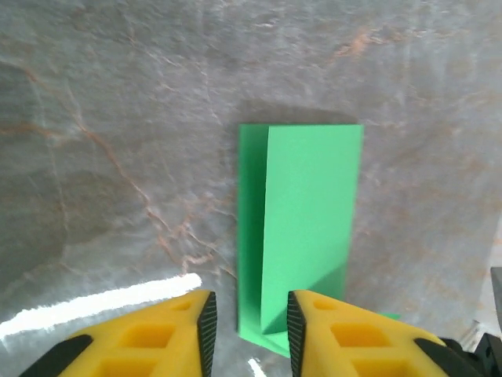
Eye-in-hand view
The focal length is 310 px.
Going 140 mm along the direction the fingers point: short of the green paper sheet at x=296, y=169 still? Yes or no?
No
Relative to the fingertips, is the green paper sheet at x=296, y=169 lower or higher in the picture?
Higher
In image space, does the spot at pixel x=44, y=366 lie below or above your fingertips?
Below
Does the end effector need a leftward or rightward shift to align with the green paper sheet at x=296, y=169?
Right
